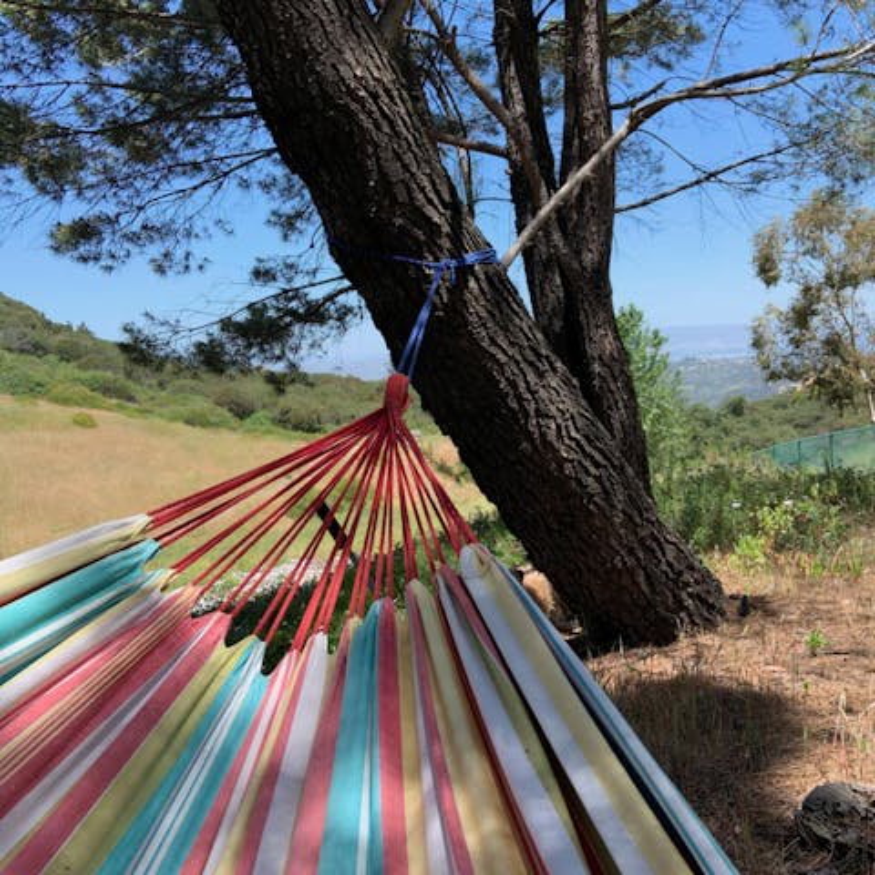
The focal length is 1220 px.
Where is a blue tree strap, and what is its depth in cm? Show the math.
Location: (429, 296)
Edges: (398, 370), (434, 261)
Size in pixels = √((434 - 398)² + (370 - 261)²) = 115 px
Real size ≈ 28.0 cm
Depth = focal length · real size / size in pixels = 1220 · 28.0 / 115 = 297.0 cm
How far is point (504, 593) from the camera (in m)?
2.61
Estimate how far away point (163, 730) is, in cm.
259.9
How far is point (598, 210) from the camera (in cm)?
356.1
